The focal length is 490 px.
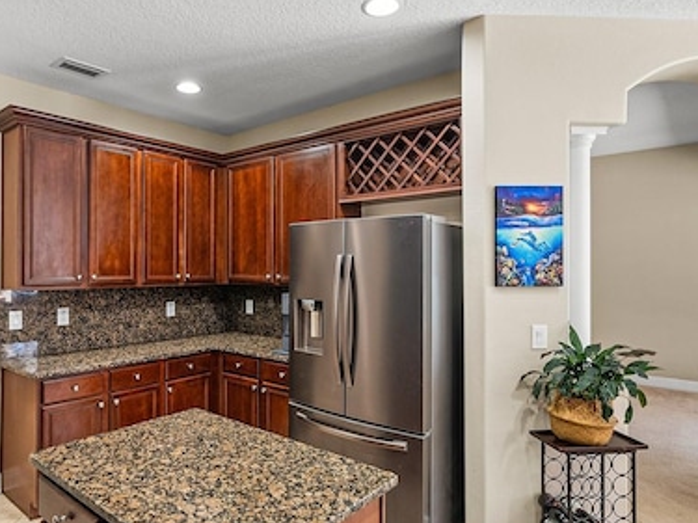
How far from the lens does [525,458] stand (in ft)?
8.64

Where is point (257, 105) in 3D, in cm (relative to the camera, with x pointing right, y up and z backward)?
(-77, 124, -402)

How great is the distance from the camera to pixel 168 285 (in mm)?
3900

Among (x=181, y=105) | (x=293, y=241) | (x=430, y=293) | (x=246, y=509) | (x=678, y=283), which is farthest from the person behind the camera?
(x=678, y=283)

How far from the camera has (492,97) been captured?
8.98 feet

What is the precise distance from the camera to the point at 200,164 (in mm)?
4170

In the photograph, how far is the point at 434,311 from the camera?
2.63 m

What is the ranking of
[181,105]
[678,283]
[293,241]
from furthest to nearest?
[678,283]
[181,105]
[293,241]

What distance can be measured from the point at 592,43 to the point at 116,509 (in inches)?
120

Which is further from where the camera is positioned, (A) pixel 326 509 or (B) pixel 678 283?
(B) pixel 678 283

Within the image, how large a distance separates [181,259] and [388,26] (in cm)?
231

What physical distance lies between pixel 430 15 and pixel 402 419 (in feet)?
6.93

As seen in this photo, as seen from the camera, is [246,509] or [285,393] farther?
[285,393]

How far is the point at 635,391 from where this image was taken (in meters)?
2.38

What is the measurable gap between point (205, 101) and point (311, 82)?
0.90 metres

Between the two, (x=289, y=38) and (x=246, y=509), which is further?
(x=289, y=38)

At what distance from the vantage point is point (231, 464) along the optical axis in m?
1.44

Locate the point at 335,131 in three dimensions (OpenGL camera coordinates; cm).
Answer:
(-13, 91, -363)

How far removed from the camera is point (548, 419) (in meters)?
2.66

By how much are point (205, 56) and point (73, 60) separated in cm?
84

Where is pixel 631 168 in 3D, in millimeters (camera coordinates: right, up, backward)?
(3701, 1194, -7291)

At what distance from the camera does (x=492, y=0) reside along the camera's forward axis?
2634 millimetres

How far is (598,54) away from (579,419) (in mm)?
1874
